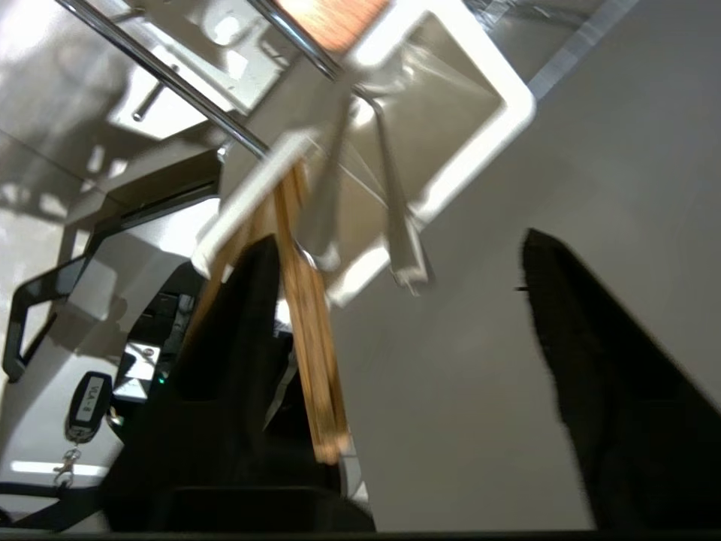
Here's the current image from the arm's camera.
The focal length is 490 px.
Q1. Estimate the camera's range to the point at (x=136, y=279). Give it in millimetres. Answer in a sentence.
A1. From the viewpoint of this photo, the point at (x=136, y=279) is 621 millimetres away.

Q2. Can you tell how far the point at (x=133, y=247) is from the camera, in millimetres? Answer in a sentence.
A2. In camera coordinates, the point at (x=133, y=247) has a depth of 604 millimetres.

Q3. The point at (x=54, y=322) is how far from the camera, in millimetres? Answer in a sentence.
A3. The depth at the point at (x=54, y=322) is 641 millimetres.

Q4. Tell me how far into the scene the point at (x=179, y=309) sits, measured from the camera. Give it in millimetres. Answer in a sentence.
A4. From the viewpoint of this photo, the point at (x=179, y=309) is 676 millimetres away.

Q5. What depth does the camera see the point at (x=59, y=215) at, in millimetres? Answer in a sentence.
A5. The camera sees the point at (x=59, y=215) at a depth of 819 millimetres.

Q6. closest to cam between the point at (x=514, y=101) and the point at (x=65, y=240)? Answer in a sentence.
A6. Checking the point at (x=514, y=101) against the point at (x=65, y=240), the one with less depth is the point at (x=514, y=101).

